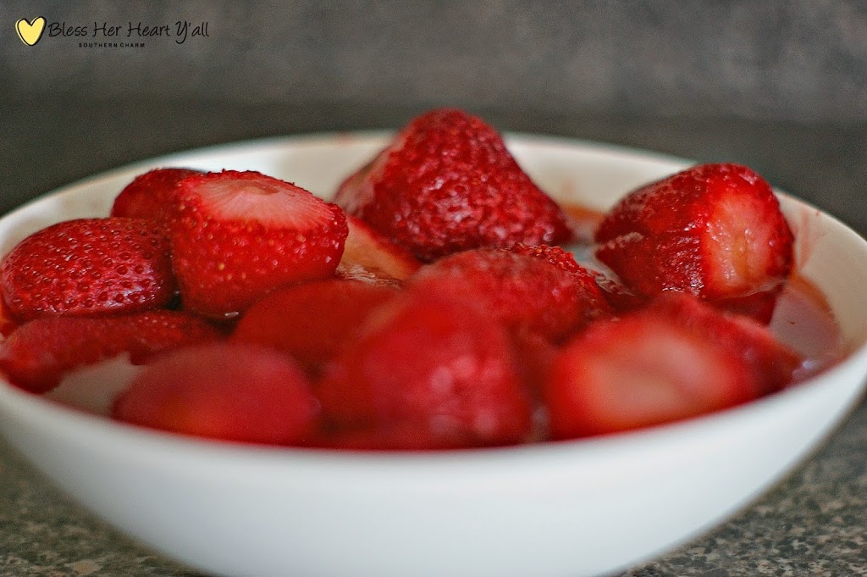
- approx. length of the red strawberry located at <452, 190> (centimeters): 4
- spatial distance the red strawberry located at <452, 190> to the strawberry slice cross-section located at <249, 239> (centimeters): 5
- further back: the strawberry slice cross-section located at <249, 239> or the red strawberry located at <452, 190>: red strawberry
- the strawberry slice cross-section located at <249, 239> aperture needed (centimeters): 3
